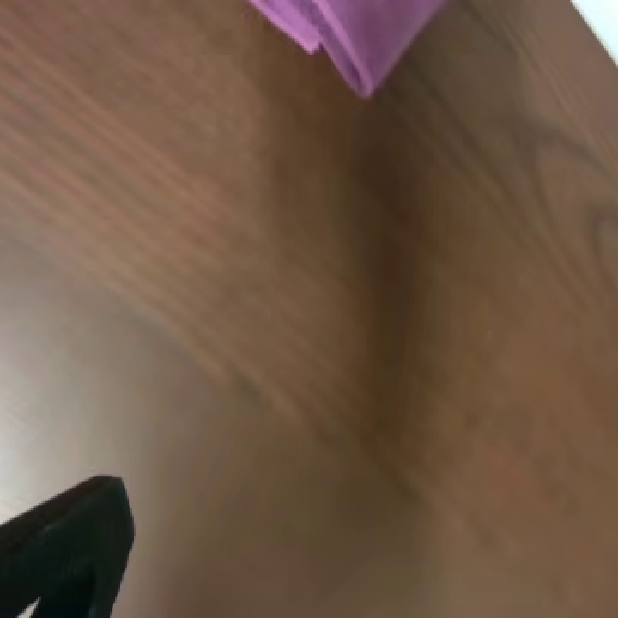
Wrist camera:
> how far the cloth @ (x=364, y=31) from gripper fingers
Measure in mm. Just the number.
279
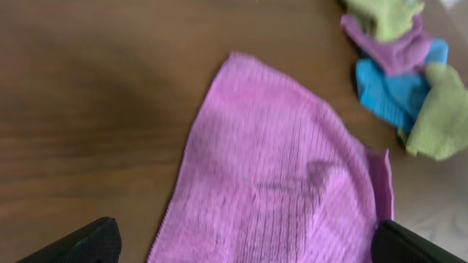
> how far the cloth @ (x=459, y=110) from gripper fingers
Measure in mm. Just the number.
438
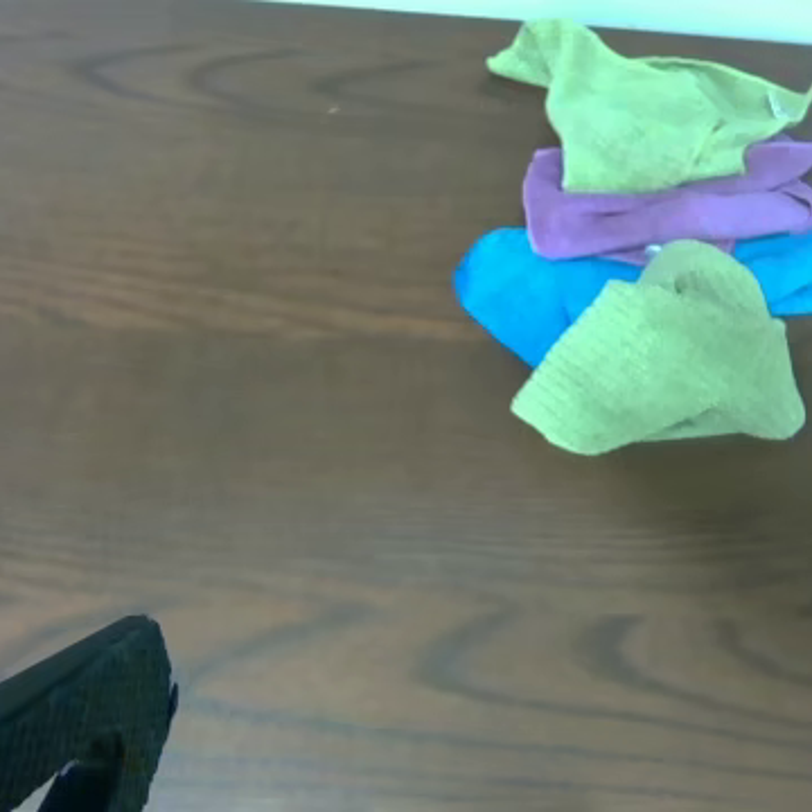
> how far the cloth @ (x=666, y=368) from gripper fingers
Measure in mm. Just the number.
331
